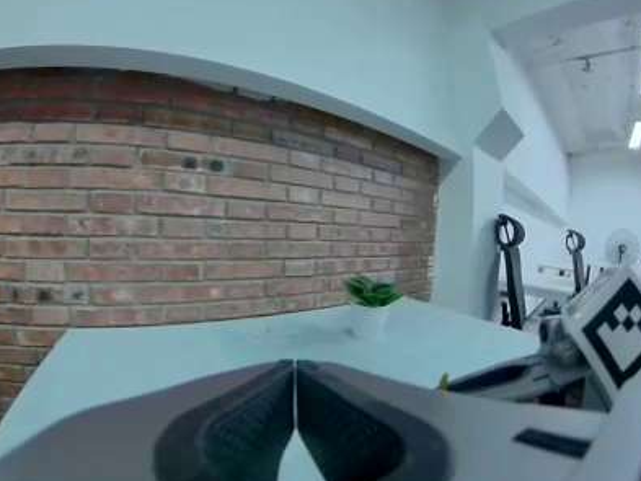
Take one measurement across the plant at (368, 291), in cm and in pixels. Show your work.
Physical span ≈ 13.8 cm
Edge pixels: (345, 286), (397, 299)
Span in the image = √((397 - 345)² + (299 - 286)²) = 54 px
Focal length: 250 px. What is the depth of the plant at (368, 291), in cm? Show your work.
Depth = focal length × physical span / span in the image = 250 × 13.8 / 54 = 63.9 cm
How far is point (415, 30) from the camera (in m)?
0.81
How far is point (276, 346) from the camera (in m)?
0.56
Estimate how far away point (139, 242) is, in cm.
56.6
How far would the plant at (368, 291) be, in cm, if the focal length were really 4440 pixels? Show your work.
Depth = focal length × physical span / span in the image = 4440 × 13.8 / 54 = 1134.7 cm
